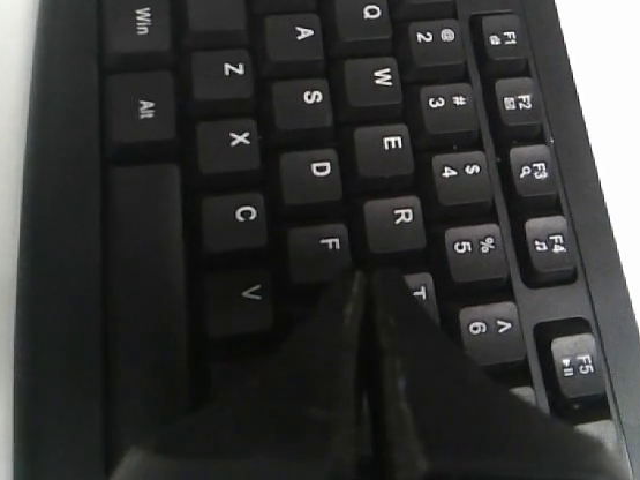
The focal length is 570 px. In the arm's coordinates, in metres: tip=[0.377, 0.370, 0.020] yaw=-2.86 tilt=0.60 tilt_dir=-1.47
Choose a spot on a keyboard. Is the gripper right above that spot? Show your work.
Keyboard: at (275, 110)
Spot straight below the gripper: (360, 338)
Error right in the picture ≈ -0.022 m
Error up in the picture ≈ 0.054 m
Picture right, in the arm's axes = (cos(yaw), sin(yaw)) = (cos(-2.86), sin(-2.86)) = (-0.961, -0.278)
Picture up, in the arm's axes = (-sin(yaw), cos(yaw)) = (0.278, -0.961)
Move = error right × picture right + error up × picture up = -0.022 × (-0.961, -0.278) + 0.054 × (0.278, -0.961) = (0.036, -0.046) m
Goal = tip + move = (0.377, 0.370) + (0.036, -0.046) = (0.413, 0.324) m
Distance to move = √(0.036² + (-0.046)²) = 0.058 m
Lined up (within 0.02 m)? 0.058 ≥ 0.02, so no
